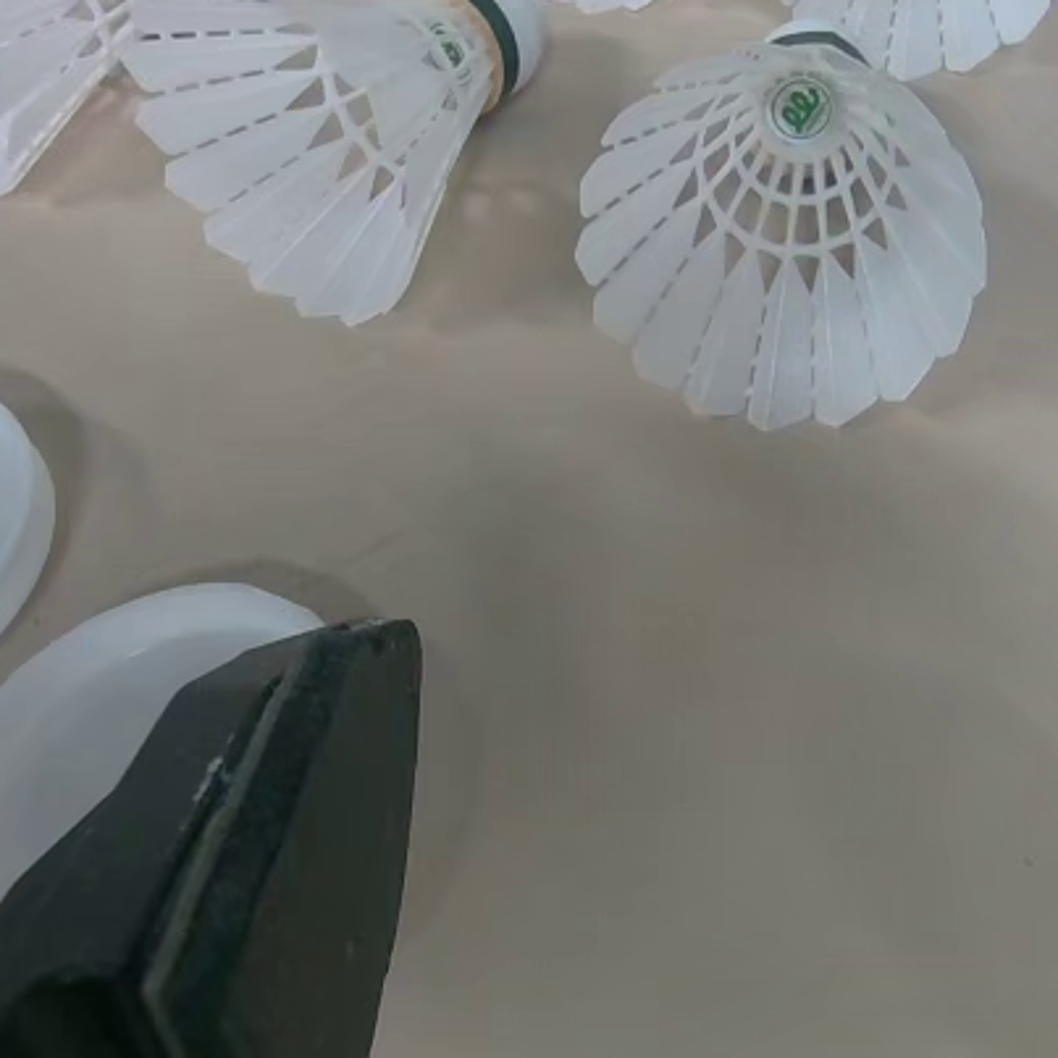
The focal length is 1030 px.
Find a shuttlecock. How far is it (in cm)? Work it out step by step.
Pixel: (791, 227)
Edges: (652, 92), (914, 386)
Apparent span = sqrt((914 - 652)**2 + (386 - 92)**2) = 394 px
Real span ~ 6.4 cm
Distance = focal length * real span / apparent span = 1030 * 6.4 / 394 = 16.7 cm
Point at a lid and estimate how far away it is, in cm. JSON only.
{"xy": [85, 739], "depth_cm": 13.6}
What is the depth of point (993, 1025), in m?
0.102
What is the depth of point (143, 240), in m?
0.187
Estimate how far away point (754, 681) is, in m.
0.134
